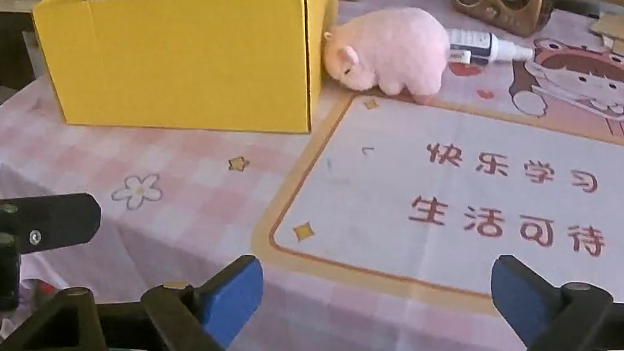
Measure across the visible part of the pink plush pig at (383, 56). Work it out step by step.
True span ≈ 7.0 cm
Endpoints: (378, 88), (393, 8)
Span in pixels = √((393 − 378)² + (88 − 8)²) = 81 px
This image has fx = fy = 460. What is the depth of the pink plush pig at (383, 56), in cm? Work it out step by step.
Distance from the camera = focal length × true span / span in pixels = 460 × 7.0 / 81 = 39.8 cm
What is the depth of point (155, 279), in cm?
28.6
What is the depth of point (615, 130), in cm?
38.8
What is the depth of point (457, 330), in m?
0.23
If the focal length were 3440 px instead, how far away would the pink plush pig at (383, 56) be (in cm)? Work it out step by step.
Distance from the camera = focal length × true span / span in pixels = 3440 × 7.0 / 81 = 297.3 cm
